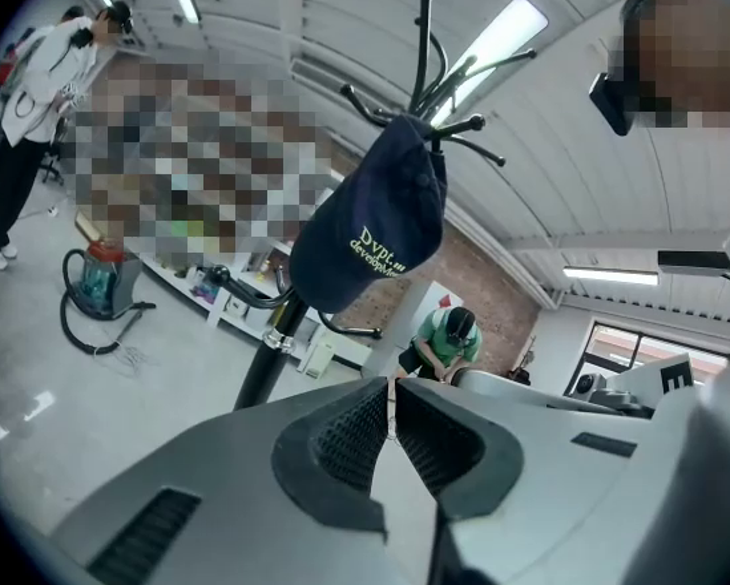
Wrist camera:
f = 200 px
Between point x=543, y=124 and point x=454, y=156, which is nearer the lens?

point x=543, y=124

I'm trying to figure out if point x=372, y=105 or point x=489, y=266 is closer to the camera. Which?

point x=372, y=105

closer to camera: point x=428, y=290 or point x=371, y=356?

point x=428, y=290

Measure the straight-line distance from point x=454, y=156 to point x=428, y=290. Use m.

around 1.61 meters

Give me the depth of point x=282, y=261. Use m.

around 2.33 meters

